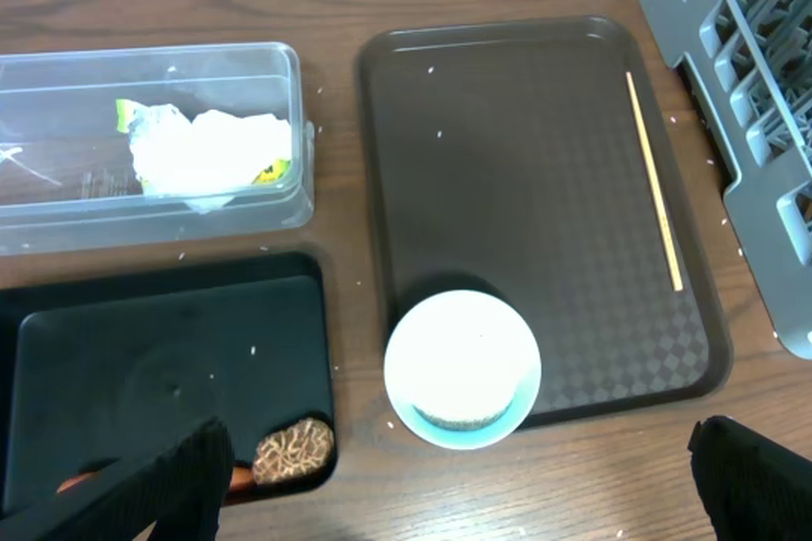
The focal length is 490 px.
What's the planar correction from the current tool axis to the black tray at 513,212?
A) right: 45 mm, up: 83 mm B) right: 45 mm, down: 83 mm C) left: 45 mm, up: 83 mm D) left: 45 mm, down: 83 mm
B) right: 45 mm, down: 83 mm
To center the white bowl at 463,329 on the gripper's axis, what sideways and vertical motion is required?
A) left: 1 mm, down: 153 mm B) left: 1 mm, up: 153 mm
A) left: 1 mm, down: 153 mm
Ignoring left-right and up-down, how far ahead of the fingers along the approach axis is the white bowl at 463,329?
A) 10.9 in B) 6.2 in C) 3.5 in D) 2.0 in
A) 10.9 in
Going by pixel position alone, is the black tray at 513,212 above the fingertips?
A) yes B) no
A) yes
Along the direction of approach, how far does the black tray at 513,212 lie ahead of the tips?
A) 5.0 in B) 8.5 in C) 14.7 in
C) 14.7 in
